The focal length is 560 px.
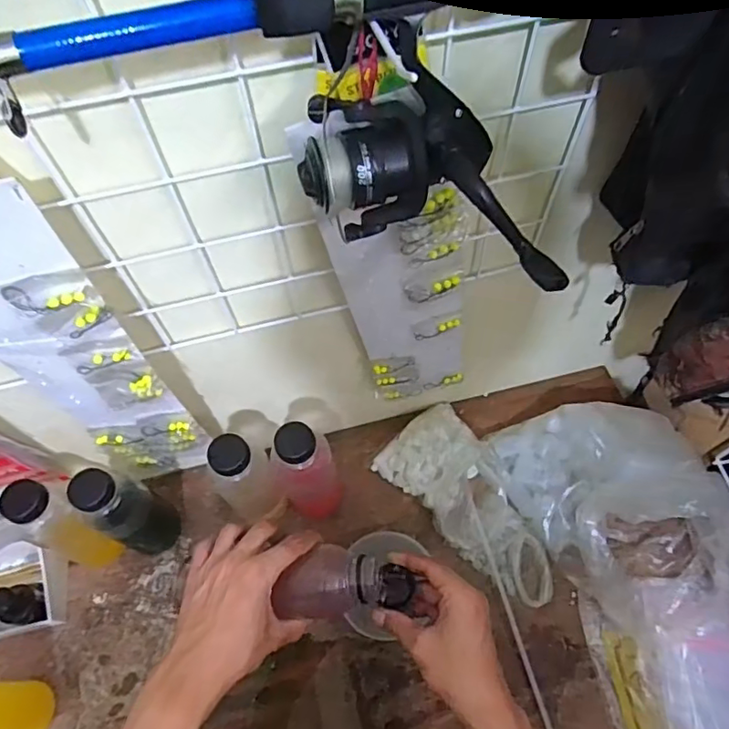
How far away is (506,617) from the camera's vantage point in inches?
24.71

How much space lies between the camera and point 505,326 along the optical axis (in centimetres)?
60.6

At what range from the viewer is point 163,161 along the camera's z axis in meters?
0.333

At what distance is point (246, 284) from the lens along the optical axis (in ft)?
1.483

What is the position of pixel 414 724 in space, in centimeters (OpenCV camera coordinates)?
(5.4, 38.9, 59.8)

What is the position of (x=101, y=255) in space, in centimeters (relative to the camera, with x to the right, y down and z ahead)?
(-17.9, -7.4, 38.0)

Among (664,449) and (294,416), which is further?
(294,416)

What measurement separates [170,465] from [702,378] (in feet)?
1.818

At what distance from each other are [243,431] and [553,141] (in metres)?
0.470

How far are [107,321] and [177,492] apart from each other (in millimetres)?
405

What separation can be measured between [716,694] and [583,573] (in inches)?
6.89

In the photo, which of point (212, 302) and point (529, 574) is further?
point (529, 574)

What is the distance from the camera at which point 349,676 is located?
62.0 cm

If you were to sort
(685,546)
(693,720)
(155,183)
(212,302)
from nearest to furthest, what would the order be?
(155,183) → (212,302) → (693,720) → (685,546)

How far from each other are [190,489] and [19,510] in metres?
0.224

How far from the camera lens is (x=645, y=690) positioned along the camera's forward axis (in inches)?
23.60

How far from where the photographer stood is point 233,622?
44.2 cm

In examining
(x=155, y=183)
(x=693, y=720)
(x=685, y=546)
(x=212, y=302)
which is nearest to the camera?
(x=155, y=183)

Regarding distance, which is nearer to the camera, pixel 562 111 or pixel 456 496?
pixel 562 111

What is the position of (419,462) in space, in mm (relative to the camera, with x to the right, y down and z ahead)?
(68, 122, 693)

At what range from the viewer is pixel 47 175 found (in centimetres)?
32.5

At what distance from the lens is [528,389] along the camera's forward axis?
77.2cm

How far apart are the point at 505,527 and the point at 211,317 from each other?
42.2 cm
